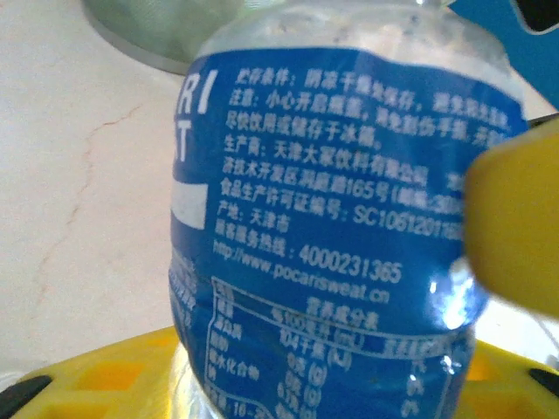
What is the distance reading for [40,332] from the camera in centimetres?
21.6

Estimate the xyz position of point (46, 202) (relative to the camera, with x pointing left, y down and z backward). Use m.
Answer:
(0.178, -0.005, -0.259)

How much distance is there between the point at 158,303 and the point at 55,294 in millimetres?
67

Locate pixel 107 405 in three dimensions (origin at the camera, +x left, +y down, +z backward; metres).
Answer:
(0.029, 0.033, -0.057)

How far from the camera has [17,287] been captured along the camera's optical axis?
22.4 centimetres

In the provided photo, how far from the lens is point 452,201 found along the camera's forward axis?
55mm

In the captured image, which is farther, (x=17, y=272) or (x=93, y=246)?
(x=93, y=246)

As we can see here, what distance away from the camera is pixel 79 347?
220 mm

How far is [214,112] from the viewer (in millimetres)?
63

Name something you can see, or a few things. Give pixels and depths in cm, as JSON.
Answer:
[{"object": "blue-labelled bottle", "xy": [350, 218], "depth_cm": 5.6}]

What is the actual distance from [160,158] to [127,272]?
0.116m

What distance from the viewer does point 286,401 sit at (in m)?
0.060

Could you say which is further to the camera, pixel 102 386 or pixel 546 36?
pixel 546 36

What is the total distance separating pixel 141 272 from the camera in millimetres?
260

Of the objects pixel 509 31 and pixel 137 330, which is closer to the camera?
pixel 137 330

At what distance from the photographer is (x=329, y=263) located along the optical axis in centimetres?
5.7

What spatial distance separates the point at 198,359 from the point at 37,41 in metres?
0.397
